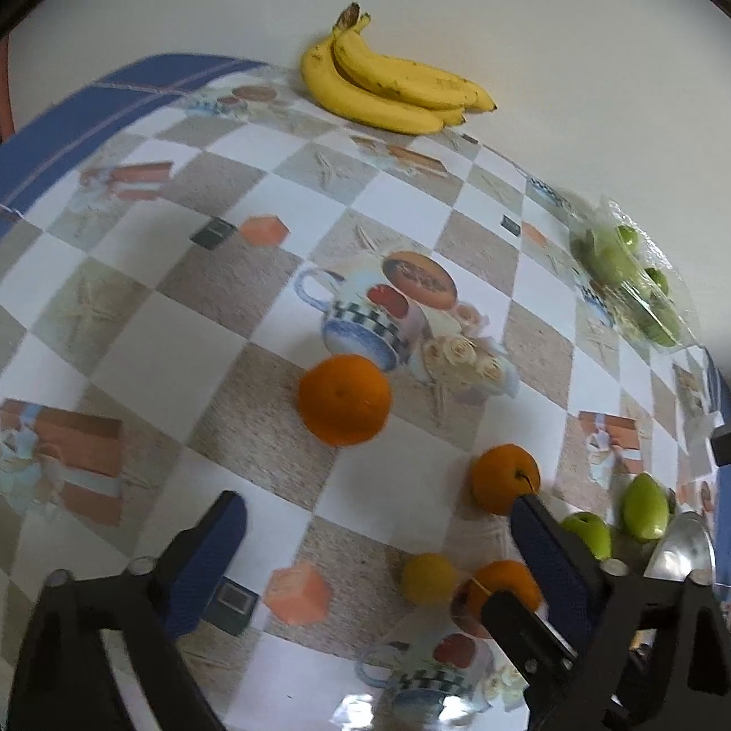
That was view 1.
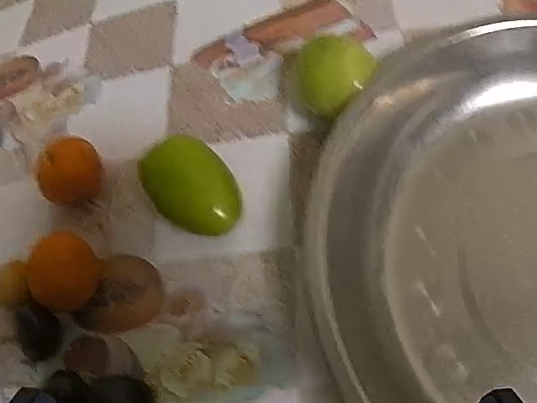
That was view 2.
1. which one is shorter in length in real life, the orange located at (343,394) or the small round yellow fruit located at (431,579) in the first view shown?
The small round yellow fruit
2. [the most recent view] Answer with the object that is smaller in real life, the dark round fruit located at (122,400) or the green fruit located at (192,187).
The dark round fruit
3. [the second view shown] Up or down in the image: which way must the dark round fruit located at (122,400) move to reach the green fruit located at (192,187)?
Up
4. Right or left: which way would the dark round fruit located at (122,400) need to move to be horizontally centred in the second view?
Right
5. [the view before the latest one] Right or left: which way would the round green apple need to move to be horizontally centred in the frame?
Left
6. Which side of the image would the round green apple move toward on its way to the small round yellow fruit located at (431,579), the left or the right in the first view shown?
Left
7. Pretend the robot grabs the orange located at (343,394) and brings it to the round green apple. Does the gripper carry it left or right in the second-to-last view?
Right
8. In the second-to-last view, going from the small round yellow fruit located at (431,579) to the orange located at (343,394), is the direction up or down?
Up
